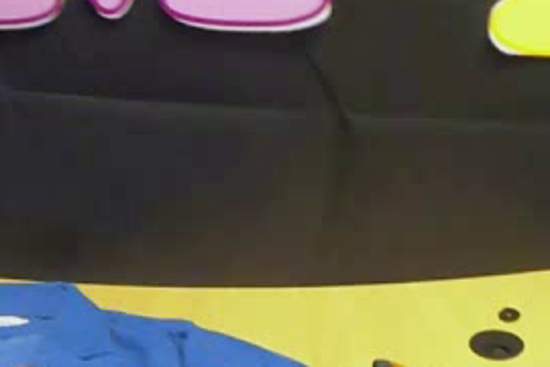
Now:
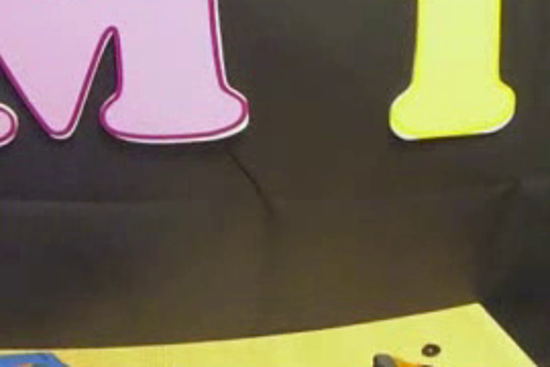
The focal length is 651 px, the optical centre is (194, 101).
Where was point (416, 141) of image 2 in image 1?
[516, 58]
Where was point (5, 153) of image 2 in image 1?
[45, 34]
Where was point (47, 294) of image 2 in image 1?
[77, 211]
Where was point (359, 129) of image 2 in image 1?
[453, 38]
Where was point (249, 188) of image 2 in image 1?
[322, 98]
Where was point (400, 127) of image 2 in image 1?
[499, 38]
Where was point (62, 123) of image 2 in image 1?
out of view
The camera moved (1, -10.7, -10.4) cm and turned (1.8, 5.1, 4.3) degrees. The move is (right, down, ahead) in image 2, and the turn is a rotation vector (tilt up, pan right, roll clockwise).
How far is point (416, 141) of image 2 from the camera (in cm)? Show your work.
Match in image 1: (516, 58)
Lens distortion: too large to triangulate
Depth ≈ 76.9 cm
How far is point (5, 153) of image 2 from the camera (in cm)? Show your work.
Match in image 1: (45, 34)
Lens distortion: too large to triangulate
Depth ≈ 71.1 cm
